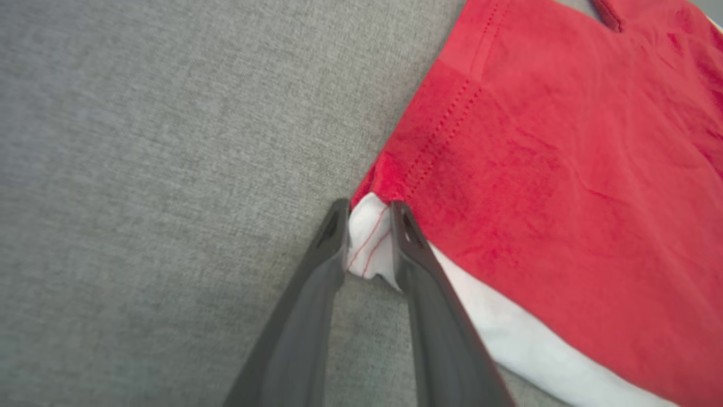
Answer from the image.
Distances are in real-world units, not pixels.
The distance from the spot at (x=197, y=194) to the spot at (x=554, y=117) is 15 centimetres.
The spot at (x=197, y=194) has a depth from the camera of 8 centimetres.
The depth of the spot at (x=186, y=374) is 8 centimetres.
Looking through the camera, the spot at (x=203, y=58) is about 9 centimetres away.
